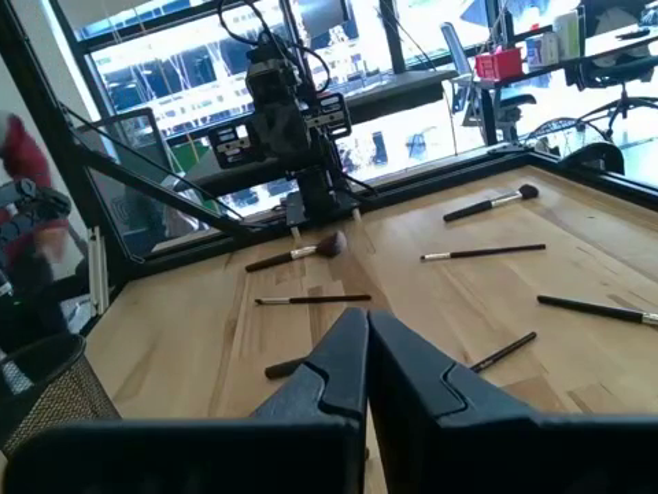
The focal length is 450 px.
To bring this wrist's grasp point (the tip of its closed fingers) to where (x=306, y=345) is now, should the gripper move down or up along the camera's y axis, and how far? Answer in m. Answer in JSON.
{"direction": "down", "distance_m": 0.079}

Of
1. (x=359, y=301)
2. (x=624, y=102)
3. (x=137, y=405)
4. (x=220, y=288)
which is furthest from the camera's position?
(x=624, y=102)

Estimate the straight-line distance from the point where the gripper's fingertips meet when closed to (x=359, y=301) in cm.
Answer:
39.3

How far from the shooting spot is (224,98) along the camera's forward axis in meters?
3.141

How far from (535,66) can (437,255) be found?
2497 mm

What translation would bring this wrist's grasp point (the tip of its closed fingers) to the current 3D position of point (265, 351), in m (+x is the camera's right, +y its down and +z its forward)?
(-0.076, 0.089, 0.347)

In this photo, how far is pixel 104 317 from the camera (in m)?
0.660

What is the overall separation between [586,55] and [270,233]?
2439 mm

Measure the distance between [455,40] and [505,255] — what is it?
5.340ft

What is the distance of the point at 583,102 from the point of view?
332.2 centimetres

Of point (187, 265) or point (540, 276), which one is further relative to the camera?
point (187, 265)

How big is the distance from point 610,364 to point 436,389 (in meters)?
0.318

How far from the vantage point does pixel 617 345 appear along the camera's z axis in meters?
0.330

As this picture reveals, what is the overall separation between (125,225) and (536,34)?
2557 millimetres

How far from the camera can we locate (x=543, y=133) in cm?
318.2

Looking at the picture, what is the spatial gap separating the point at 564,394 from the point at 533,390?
0.063ft

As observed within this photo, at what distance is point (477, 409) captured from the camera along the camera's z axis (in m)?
0.060

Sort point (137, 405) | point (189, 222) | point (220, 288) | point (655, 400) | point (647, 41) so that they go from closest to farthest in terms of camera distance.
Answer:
point (655, 400) → point (137, 405) → point (220, 288) → point (189, 222) → point (647, 41)

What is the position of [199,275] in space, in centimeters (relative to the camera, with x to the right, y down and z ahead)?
(-20.8, 4.5, 71.4)

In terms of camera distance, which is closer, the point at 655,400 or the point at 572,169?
the point at 655,400

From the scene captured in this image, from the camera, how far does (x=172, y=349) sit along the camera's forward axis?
513 mm

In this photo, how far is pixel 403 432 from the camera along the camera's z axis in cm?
7.3

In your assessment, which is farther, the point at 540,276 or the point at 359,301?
the point at 359,301

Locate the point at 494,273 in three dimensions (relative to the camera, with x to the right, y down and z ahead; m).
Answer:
(0.175, 0.028, 0.473)

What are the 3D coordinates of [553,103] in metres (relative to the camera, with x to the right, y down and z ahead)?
(1.683, -1.076, 3.332)

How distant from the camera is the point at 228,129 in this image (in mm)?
583

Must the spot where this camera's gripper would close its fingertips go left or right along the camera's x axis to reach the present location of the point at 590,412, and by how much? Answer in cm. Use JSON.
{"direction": "right", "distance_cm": 15.8}
